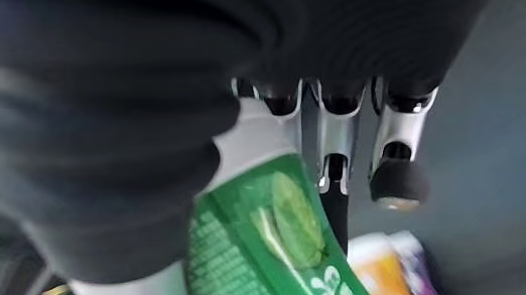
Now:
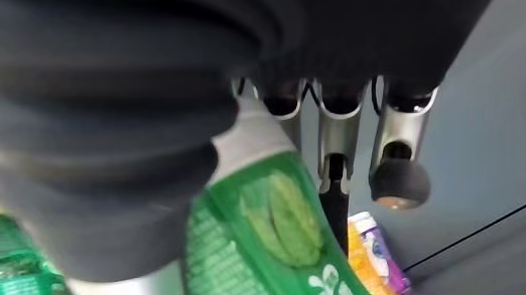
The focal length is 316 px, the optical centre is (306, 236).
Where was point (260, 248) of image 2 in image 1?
moved
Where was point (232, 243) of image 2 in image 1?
moved
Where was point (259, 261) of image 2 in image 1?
moved
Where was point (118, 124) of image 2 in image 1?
on the gripper
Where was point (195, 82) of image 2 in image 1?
on the gripper
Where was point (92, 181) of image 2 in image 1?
on the gripper
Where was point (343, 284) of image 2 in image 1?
on the gripper
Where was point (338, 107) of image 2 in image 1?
on the gripper
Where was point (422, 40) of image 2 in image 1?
on the gripper
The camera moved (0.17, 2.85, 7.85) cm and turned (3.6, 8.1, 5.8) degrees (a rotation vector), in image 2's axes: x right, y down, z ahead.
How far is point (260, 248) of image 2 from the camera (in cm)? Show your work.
Same point in image 1: it moved, so can't triangulate
Depth ≈ 7.7 cm
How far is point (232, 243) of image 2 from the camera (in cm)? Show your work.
Same point in image 1: it moved, so can't triangulate
Depth ≈ 7.6 cm
